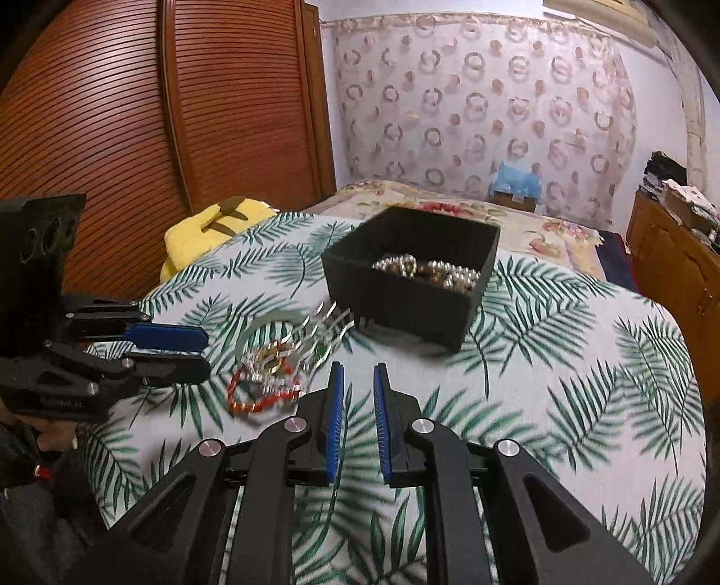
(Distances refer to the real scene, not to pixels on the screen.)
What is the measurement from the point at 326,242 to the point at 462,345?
0.238 metres

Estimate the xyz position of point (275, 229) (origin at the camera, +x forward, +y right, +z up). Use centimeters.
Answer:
(43.5, -13.8, 12.4)

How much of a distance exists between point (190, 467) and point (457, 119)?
2.172 m

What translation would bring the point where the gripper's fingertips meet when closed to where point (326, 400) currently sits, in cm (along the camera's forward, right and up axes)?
(-3.3, -1.3, 0.1)

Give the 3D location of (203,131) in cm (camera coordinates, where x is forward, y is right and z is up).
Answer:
(71.3, -53.7, 59.8)

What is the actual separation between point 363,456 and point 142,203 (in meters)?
0.945

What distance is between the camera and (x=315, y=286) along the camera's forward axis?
29.3cm

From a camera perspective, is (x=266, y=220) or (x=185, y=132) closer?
(x=266, y=220)

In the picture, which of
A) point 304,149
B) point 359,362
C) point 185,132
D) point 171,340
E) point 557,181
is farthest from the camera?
point 557,181

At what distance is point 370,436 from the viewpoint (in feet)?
0.526

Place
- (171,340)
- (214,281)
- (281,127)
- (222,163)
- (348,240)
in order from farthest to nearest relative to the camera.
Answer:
(281,127), (222,163), (214,281), (348,240), (171,340)

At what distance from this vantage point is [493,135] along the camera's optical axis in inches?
59.91

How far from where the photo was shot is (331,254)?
0.240 meters

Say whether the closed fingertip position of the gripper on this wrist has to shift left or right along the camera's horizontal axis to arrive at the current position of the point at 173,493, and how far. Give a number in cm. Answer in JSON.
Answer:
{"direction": "left", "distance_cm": 4.8}

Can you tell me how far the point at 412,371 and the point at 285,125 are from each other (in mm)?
1253

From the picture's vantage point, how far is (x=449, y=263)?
0.295m

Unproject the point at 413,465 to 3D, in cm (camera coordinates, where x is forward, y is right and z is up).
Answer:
(6.7, 1.5, -4.5)

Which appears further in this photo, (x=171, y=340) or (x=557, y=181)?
(x=557, y=181)

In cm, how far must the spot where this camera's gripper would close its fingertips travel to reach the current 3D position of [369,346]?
9.1

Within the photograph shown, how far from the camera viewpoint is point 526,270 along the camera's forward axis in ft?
0.909

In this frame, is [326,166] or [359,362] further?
[326,166]

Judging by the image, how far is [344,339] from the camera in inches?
9.03

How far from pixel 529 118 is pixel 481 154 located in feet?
1.592

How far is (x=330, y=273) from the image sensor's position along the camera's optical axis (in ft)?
0.778

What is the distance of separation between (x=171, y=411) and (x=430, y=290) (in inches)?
8.85

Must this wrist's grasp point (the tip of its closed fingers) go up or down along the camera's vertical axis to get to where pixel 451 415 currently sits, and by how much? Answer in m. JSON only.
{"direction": "down", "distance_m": 0.036}

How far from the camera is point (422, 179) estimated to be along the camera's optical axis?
6.515 ft
